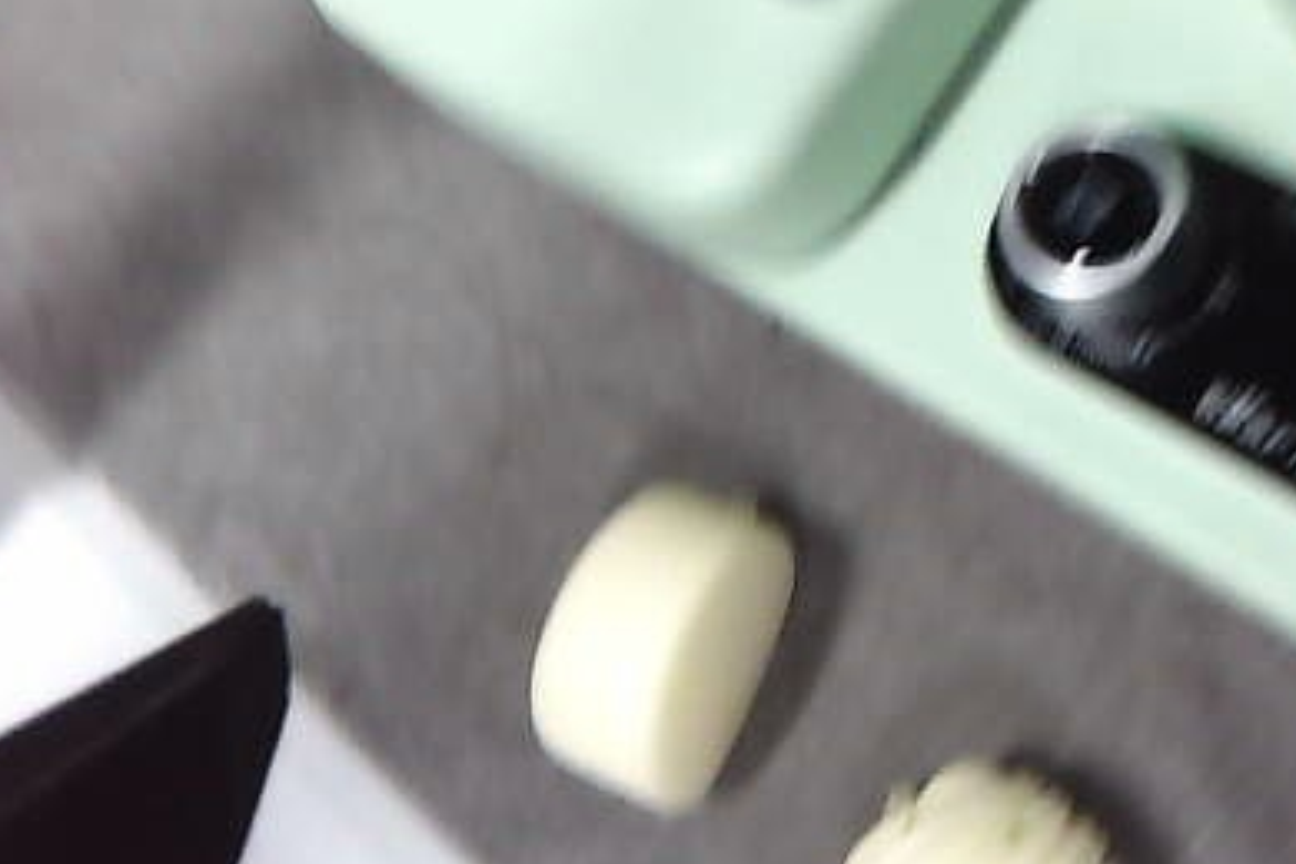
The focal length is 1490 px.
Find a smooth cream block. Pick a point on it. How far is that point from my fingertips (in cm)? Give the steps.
Where the fingertips would meet: pixel (849, 644), depth ≈ 12.3 cm
Smooth cream block: pixel (659, 636), depth ≈ 30.2 cm
Ahead = object depth - fingertip depth = 30.2 - 12.3 = 17.9 cm
Right of the fingertips ≈ -3.7 cm
Down from the fingertips ≈ 4.1 cm
Total distance = √(ahead² + right² + down²) = √(17.9² + (-3.7)² + 4.1²) = 18.7 cm
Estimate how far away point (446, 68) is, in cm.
32.2
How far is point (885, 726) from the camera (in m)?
0.32
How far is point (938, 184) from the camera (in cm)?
29.4
